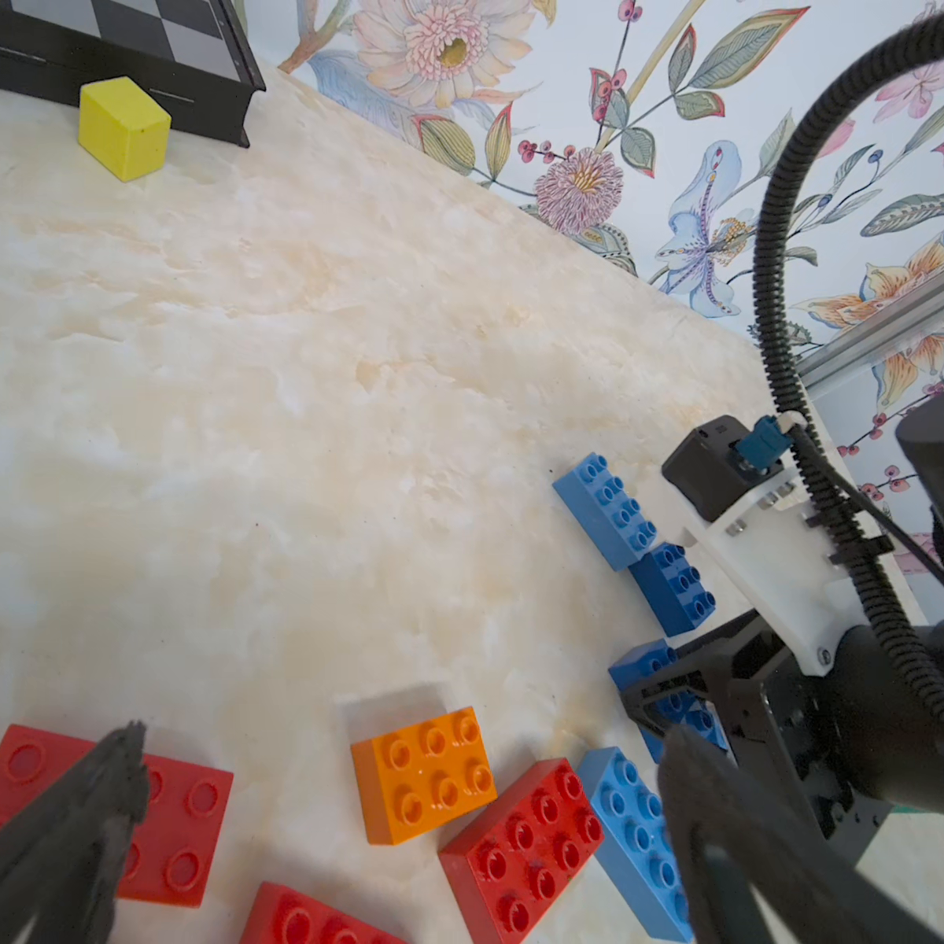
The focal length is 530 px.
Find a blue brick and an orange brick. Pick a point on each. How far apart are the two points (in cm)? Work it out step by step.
Blue brick: pixel (608, 513), depth ≈ 31.8 cm
Orange brick: pixel (419, 768), depth ≈ 18.9 cm
Offset across the image ≈ 13.8 cm
Depth offset = 31.8 - 18.9 = 12.9 cm
Distance = sqrt(offset across the image^2 + depth offset^2) = sqrt(13.8^2 + 12.9^2) = 18.9 cm
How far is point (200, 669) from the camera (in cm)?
18.7
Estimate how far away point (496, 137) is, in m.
0.480
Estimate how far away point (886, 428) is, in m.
0.663
